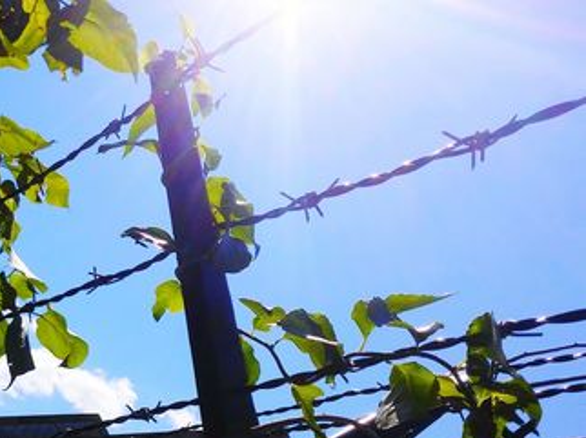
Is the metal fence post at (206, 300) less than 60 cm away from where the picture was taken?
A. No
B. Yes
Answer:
A
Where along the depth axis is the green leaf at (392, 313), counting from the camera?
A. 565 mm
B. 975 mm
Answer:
B
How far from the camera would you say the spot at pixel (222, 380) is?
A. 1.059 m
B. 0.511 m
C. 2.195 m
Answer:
A
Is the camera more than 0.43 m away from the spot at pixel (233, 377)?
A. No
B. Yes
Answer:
B
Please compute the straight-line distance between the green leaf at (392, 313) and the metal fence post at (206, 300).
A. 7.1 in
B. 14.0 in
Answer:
A
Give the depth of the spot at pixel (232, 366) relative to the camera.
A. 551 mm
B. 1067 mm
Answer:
B
